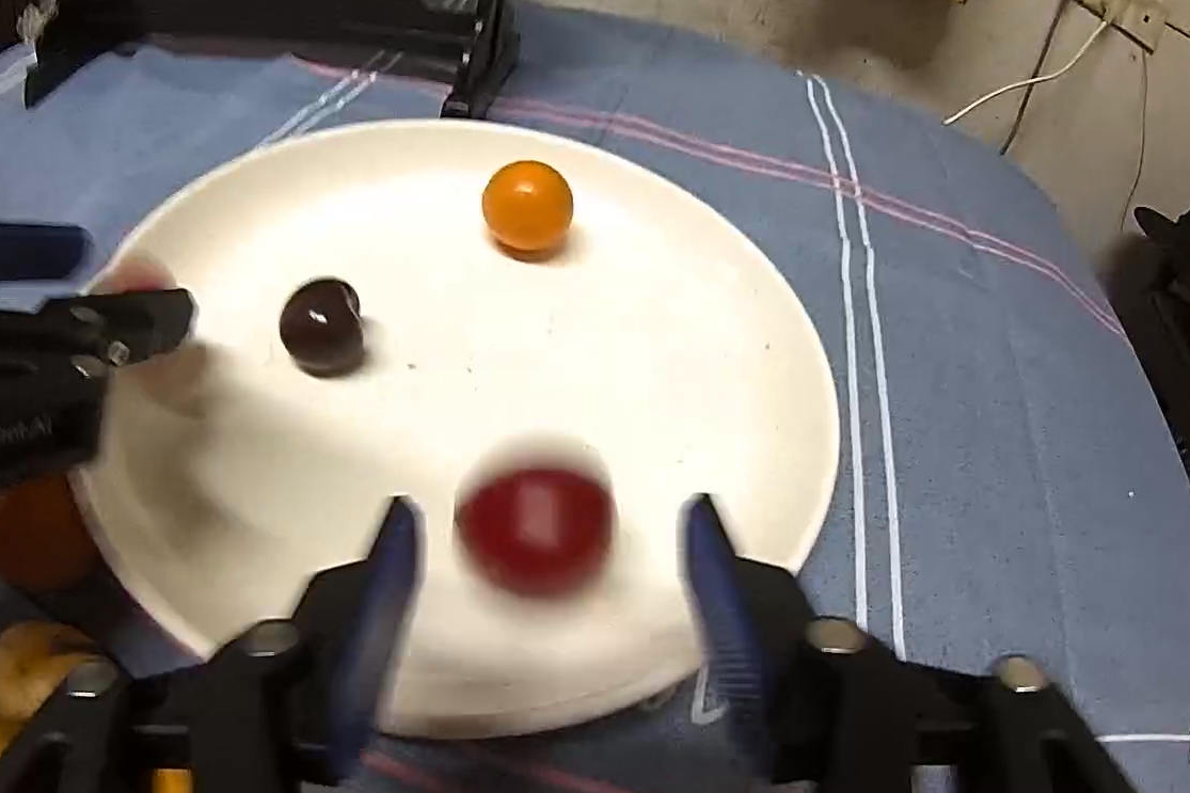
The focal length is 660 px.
### If a robot asked for the item further left, in the camera's view, chose wrongly, which did it take, the dark plum or the blurred dark red fruit at (534, 530)?
the blurred dark red fruit

### If I tell someone standing where the camera is to look right of the dark plum to find the small orange fruit at (528, 207), is that correct advice?
yes

